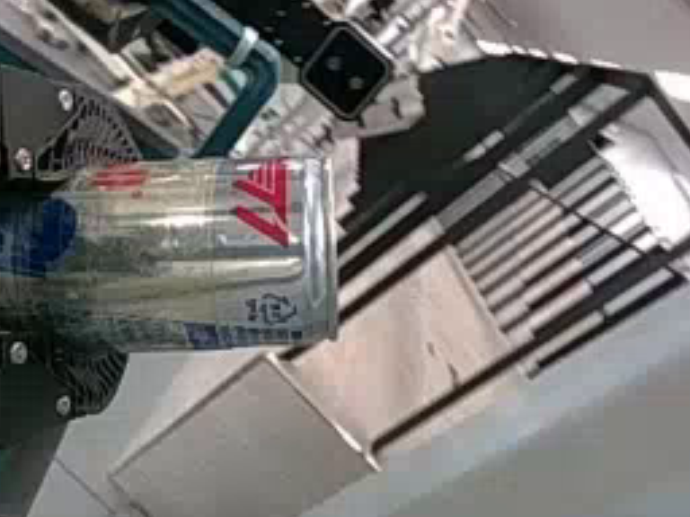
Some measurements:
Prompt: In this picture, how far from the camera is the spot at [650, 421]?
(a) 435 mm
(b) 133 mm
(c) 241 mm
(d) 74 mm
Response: (c)

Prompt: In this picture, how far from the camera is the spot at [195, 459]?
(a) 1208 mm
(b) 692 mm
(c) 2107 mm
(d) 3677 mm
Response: (a)

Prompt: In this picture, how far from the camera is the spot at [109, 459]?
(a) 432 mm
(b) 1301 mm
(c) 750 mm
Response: (b)

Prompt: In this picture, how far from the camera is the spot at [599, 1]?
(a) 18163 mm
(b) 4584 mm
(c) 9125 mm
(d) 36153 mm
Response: (b)

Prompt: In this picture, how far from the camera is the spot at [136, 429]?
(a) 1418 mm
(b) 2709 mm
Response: (a)

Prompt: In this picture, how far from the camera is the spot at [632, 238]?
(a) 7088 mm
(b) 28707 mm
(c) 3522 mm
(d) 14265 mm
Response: (c)

